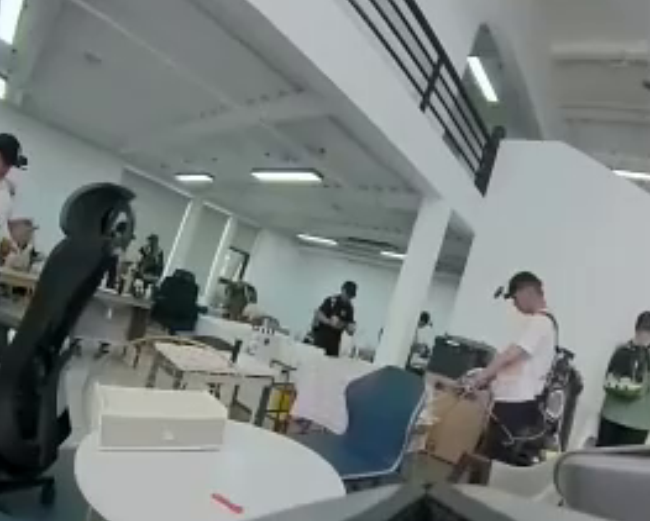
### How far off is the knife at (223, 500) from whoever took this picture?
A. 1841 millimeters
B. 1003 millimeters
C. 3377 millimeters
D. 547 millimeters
D. 547 millimeters

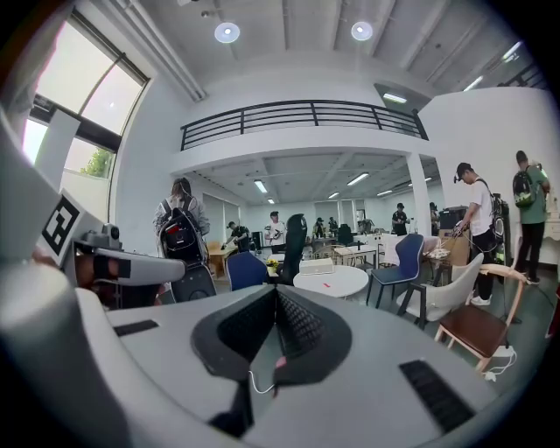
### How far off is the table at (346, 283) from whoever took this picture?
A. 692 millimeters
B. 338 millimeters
A. 692 millimeters

